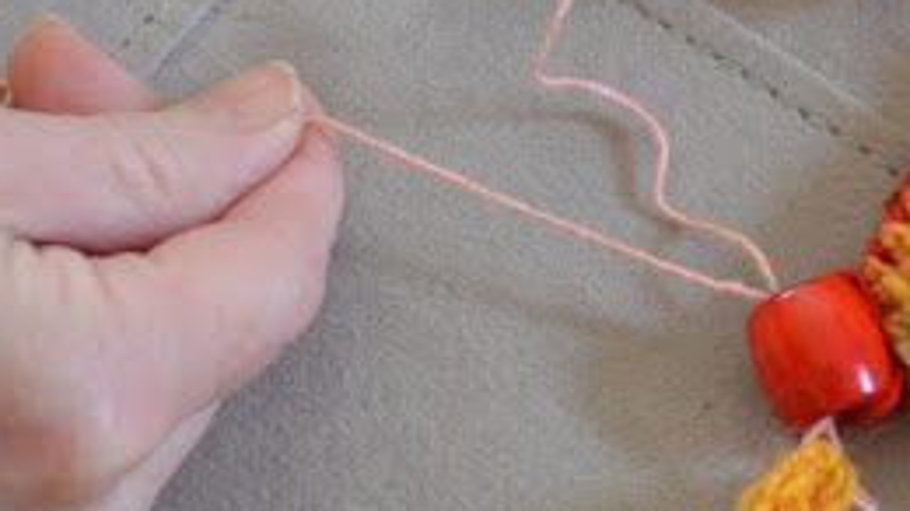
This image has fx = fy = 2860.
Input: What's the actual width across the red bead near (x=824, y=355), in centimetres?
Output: 2.1 centimetres
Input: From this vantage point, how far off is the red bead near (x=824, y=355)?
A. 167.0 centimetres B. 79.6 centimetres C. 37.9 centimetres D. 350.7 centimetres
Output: C. 37.9 centimetres
